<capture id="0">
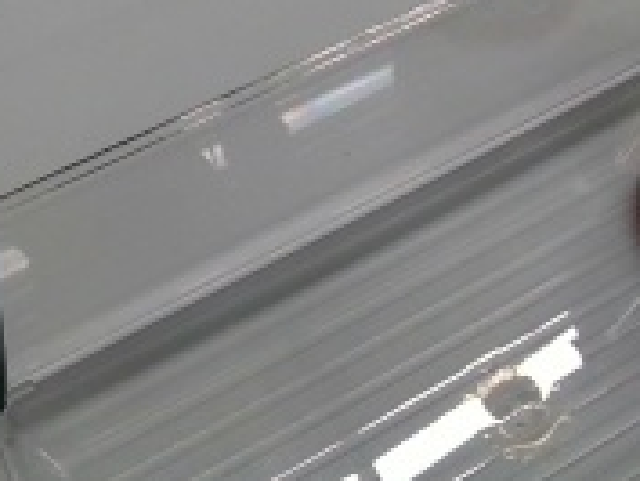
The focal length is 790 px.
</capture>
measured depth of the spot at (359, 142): 25.9 cm
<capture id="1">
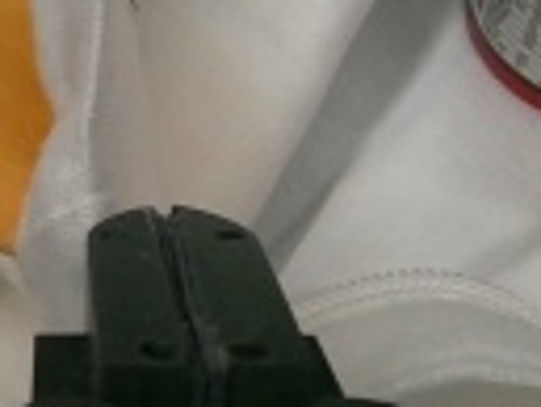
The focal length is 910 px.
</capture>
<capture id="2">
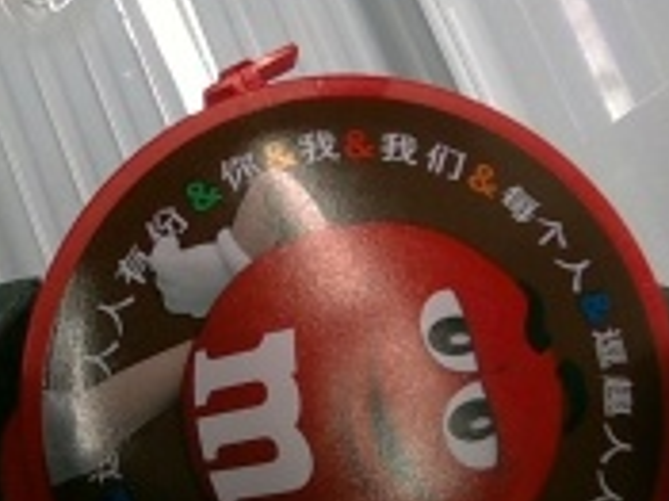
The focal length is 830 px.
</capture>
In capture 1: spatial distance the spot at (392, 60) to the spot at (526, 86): 2.8 cm
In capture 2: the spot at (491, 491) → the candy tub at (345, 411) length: 1.3 cm
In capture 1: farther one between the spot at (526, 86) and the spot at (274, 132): the spot at (526, 86)
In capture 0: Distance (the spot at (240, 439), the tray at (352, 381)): 3.4 cm
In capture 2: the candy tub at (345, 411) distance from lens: 6.7 cm
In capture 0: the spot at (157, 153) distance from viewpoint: 25.9 cm
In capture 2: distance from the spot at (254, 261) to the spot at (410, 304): 1.3 cm
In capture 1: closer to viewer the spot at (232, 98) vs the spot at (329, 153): the spot at (232, 98)
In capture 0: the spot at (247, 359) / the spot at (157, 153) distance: 8.0 cm
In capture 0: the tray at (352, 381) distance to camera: 21.9 cm
